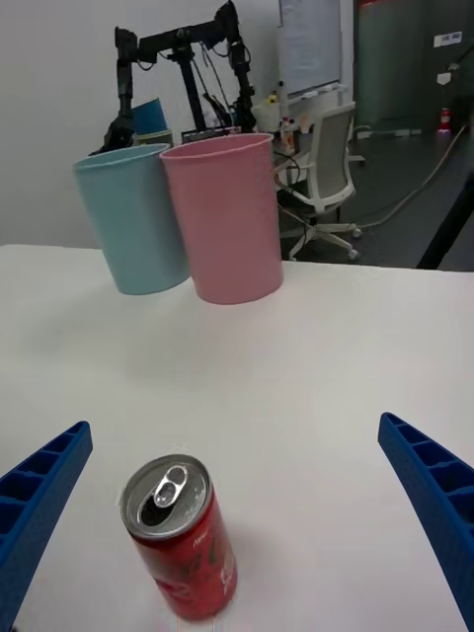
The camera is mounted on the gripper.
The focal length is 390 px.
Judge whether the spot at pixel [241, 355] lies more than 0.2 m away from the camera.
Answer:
yes
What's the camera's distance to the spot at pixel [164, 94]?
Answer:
2.34 m
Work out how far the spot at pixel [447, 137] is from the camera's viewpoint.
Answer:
5.44 m
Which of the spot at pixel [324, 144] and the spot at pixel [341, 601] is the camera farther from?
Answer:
the spot at pixel [324, 144]
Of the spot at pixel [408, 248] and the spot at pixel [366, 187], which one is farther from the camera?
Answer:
the spot at pixel [366, 187]
